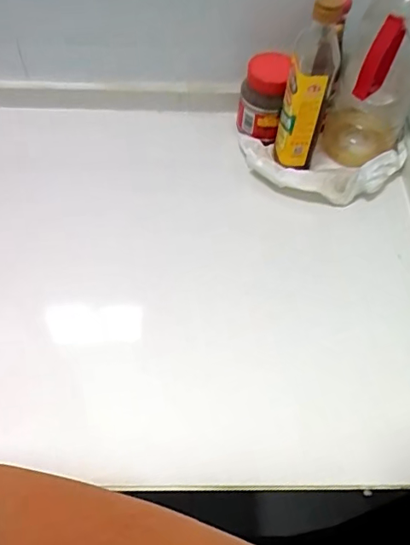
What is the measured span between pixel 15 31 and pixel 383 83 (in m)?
0.503

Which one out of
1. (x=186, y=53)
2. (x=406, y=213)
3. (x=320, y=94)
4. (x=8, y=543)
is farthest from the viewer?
(x=186, y=53)

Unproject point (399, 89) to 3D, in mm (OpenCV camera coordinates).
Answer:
(261, -245, 686)

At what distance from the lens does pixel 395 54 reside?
654 mm

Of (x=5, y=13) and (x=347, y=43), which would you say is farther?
(x=347, y=43)

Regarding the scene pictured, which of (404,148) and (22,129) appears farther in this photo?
(22,129)

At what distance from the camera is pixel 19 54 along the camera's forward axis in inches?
30.29

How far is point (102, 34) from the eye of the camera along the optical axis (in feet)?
2.384

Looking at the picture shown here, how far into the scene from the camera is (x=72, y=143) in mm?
875

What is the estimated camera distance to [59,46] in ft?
2.466

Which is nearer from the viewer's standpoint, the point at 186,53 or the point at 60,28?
the point at 60,28

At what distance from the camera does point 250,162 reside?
73.3cm

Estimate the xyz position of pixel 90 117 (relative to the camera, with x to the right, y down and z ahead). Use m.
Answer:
(-0.191, -0.258, 0.852)

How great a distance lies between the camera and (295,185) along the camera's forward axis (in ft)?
2.381

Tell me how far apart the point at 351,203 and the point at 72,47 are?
0.473 meters

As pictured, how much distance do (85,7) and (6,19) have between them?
114mm

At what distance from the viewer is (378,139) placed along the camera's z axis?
0.760 m

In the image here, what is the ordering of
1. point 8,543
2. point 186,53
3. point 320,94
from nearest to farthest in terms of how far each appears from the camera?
1. point 8,543
2. point 320,94
3. point 186,53

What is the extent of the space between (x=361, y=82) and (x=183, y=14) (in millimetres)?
253

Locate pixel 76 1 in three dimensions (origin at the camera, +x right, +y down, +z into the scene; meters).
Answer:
(-0.152, -0.320, 0.608)

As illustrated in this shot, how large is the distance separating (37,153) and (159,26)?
327mm

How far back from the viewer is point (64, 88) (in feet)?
2.666

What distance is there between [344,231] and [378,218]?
5.3 centimetres
